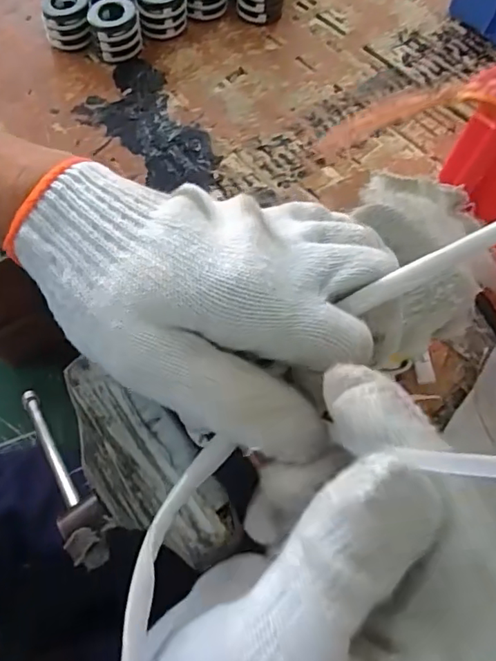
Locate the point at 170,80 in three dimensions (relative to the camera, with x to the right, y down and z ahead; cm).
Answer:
(-7.7, -24.5, 49.2)

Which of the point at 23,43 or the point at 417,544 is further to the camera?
the point at 23,43

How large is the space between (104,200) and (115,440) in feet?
0.354

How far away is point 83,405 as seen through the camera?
249 millimetres

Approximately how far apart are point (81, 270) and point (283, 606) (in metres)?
0.123

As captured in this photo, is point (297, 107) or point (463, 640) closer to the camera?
point (463, 640)

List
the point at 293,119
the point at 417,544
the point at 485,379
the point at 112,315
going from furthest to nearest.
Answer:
the point at 293,119 > the point at 485,379 > the point at 112,315 > the point at 417,544

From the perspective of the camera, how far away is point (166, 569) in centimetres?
23.1

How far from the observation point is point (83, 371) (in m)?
0.249

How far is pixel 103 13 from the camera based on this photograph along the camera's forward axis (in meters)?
0.474

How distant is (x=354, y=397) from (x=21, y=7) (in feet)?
1.923

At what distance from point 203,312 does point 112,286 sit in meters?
0.034

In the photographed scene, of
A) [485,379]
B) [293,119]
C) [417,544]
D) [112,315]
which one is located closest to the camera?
[417,544]

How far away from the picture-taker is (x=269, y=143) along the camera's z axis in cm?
47.5

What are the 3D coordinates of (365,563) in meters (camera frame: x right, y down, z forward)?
(0.028, 0.059, 0.157)

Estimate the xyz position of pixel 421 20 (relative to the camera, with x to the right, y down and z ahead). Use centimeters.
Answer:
(17.6, -32.6, 56.0)

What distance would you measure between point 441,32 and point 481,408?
1.299 ft

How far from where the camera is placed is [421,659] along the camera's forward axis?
0.164m

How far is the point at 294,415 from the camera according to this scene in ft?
0.633

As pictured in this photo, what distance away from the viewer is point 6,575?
1.328ft

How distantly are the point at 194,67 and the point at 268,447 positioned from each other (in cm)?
43.4

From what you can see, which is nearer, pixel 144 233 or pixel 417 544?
pixel 417 544

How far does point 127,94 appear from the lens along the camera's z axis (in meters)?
0.483
